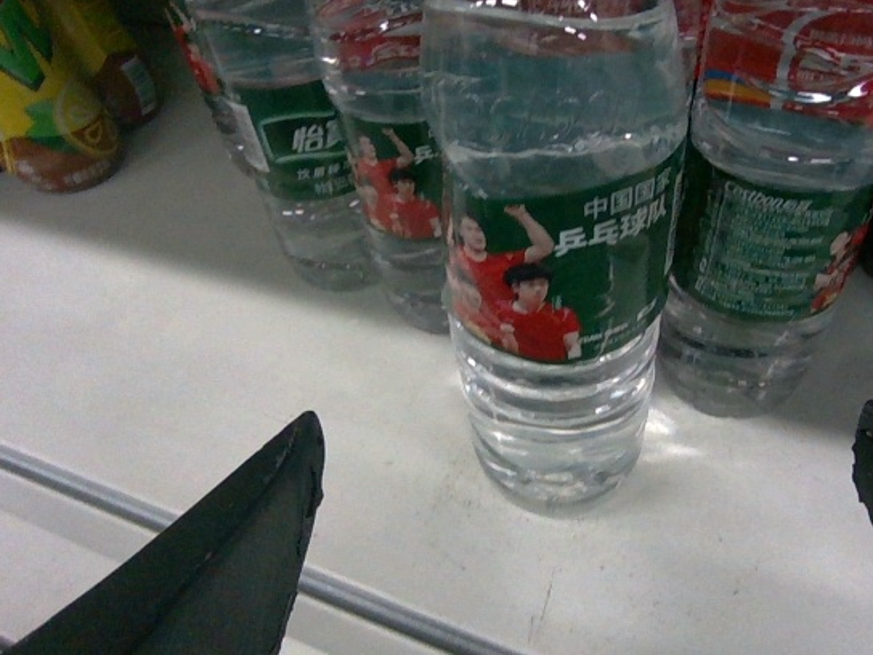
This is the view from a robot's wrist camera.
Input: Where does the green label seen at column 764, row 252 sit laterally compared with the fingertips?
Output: right by 6 centimeters
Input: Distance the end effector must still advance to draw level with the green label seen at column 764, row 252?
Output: 10 centimeters
